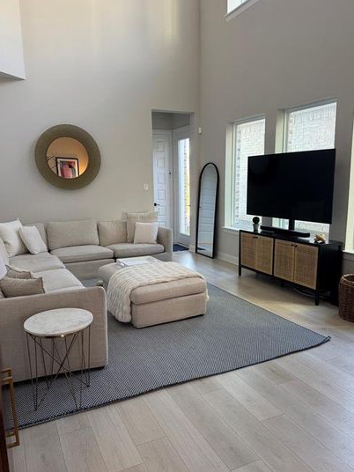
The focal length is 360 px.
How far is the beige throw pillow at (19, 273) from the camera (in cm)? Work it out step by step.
Opposite edges: (6, 271), (33, 276)
Actual span ≈ 20.3 cm
Span in the image = √((33 − 6)² + (276 − 271)²) = 27 px
Distance from the camera = focal length × actual span / span in the image = 360 × 20.3 / 27 = 270.7 cm
